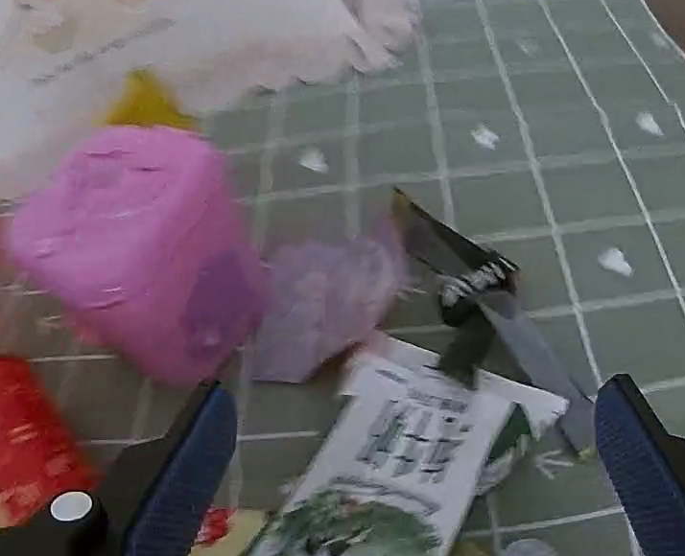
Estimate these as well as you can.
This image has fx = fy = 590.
Camera-to-spot at (416, 81) range in inches? Reply in plain English.
From the viewpoint of this photo, the spot at (416, 81) is 14.5in away.
Which is farther out, the spot at (478, 22) or the spot at (437, 182)? Reply in plain English.
Of the pair the spot at (478, 22) and the spot at (437, 182), the one farther out is the spot at (478, 22).
What's the camera's distance to the spot at (253, 472) in inches? Reply in plain English.
Seen from the camera, the spot at (253, 472) lies at a depth of 9.1in.
Let me know the depth of the spot at (631, 313). In inches, please. Reply in plain English.
The spot at (631, 313) lies at roughly 9.4in from the camera.
At what distance from the camera does the spot at (52, 451) appear in inches? Reply in plain English.
Along the camera's viewing axis, the spot at (52, 451) is 8.0in out.
Range to the spot at (231, 224) in inches? Reply in plain English.
In camera coordinates, the spot at (231, 224) has a depth of 8.9in.
